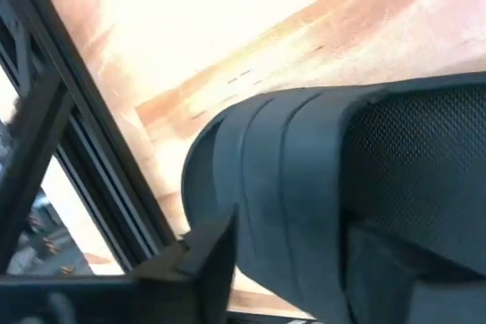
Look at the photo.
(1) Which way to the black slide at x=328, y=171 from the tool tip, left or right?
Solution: Right.
